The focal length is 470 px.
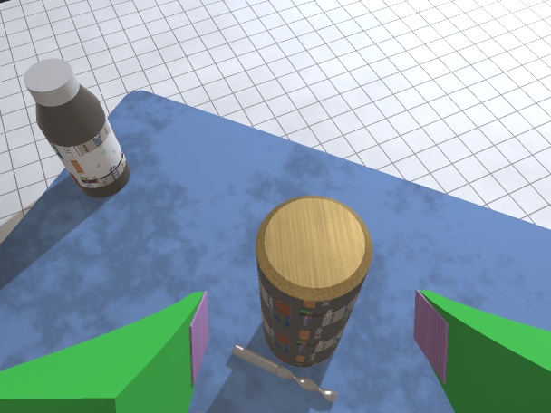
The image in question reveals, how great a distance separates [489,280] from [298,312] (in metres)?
0.193

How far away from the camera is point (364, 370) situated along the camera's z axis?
30.9 centimetres

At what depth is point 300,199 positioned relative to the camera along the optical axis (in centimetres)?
22.0

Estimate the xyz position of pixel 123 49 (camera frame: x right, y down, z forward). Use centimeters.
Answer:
(-15.4, -16.0, 47.4)

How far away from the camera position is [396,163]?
397mm

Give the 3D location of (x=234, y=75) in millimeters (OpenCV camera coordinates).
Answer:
(-40, -127, 453)

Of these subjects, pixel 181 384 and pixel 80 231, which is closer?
pixel 181 384

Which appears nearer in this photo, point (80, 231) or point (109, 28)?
point (80, 231)

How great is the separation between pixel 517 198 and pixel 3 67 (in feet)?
1.612

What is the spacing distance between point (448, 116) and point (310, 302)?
0.293m

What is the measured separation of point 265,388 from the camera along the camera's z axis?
30.3 cm

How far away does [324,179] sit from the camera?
1.272 feet

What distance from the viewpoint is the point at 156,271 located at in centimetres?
34.6

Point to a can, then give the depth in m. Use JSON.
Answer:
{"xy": [310, 275], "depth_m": 0.200}

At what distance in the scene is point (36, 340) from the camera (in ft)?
1.050

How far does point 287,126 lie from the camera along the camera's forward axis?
0.419 meters

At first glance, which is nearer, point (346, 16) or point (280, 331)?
point (280, 331)

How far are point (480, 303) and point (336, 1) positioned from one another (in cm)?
35.5

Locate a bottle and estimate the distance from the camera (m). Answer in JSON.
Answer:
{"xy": [77, 129], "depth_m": 0.313}
